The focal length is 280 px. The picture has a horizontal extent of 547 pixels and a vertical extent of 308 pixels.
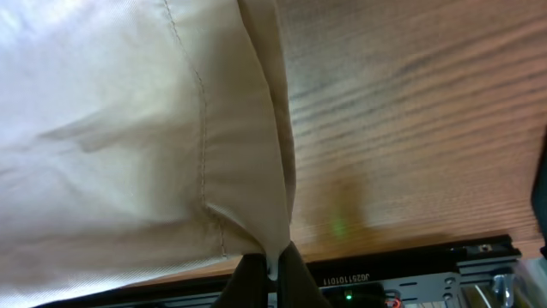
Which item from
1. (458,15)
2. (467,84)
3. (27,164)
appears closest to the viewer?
(458,15)

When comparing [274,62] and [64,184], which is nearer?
[274,62]

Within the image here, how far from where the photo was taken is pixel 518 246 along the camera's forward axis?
0.894 feet

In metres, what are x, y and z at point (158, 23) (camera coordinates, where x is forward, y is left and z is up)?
(0.131, 0.055, 0.062)

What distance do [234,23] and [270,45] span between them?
0.064ft

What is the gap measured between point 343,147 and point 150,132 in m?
0.124

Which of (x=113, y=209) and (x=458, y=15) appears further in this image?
(x=113, y=209)

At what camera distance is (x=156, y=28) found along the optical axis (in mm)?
132

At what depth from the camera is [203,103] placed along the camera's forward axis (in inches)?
6.10

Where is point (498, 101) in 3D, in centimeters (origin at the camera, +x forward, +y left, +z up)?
(16.0, -13.0, 3.0)

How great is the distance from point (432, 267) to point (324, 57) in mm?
232

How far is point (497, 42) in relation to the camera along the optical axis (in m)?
0.136

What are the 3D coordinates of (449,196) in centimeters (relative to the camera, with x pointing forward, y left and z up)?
(22.1, -14.0, -3.4)

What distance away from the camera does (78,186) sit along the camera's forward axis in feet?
0.633

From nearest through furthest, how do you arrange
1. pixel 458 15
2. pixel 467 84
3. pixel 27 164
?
1. pixel 458 15
2. pixel 467 84
3. pixel 27 164

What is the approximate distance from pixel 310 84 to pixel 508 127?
5.10 inches

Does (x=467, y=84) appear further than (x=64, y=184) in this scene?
No

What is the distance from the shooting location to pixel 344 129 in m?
0.176

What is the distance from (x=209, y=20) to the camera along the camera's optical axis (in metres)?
0.129

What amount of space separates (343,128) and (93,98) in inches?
5.91

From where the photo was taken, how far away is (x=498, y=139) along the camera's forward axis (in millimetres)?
180

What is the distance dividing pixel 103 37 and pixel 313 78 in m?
0.108

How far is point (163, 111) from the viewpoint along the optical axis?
0.162 metres
